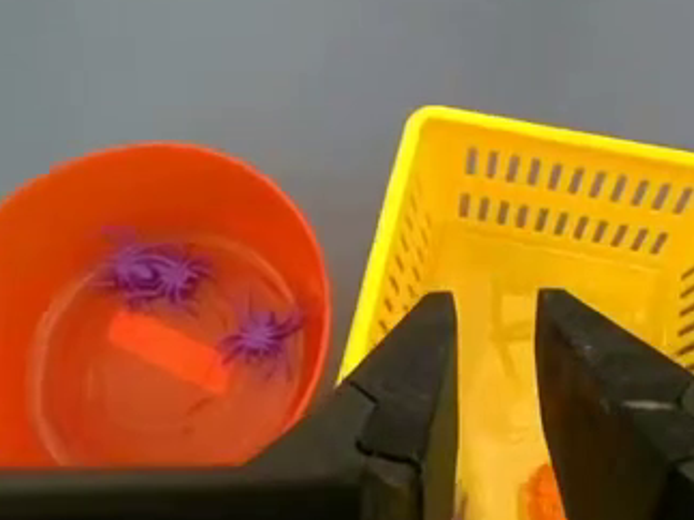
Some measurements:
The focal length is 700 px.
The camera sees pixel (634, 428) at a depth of six centimetres.
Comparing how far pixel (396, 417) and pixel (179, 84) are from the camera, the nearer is pixel (396, 417).
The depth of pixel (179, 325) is twenty-five centimetres.
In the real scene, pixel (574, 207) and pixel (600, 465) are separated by seventeen centimetres, point to point.
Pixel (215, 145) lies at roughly twenty-eight centimetres from the camera.
